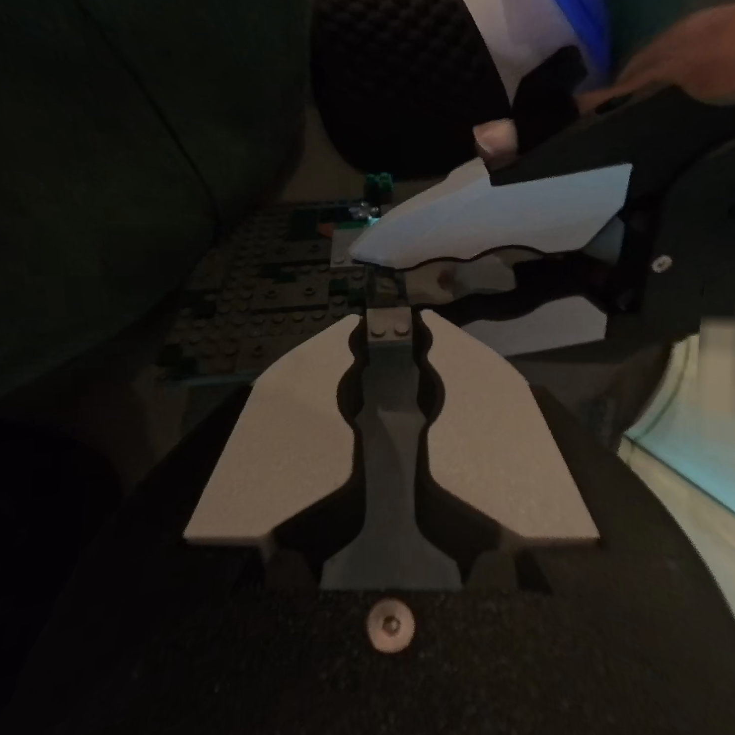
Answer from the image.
So how far away from us is the lego baseplate at (x=255, y=280) in this picture? Use a full sentence.
The distance between the lens and the lego baseplate at (x=255, y=280) is 17.3 centimetres.
Pick the nearer of the grey lego plate at (x=389, y=330) and the spot at (x=546, y=503). Use a full sentence.
From the camera's viewpoint, the closer of the grey lego plate at (x=389, y=330) and the spot at (x=546, y=503) is the spot at (x=546, y=503).
Tell me how far it is between the lego baseplate at (x=255, y=280) and the grey lego plate at (x=389, y=330). Use a full sentence.
The straight-line distance between the lego baseplate at (x=255, y=280) and the grey lego plate at (x=389, y=330) is 7.1 centimetres.
Looking at this photo, what's the depth of the spot at (x=531, y=325)? Use a full sentence.
The camera is separated from the spot at (x=531, y=325) by 15.2 centimetres.
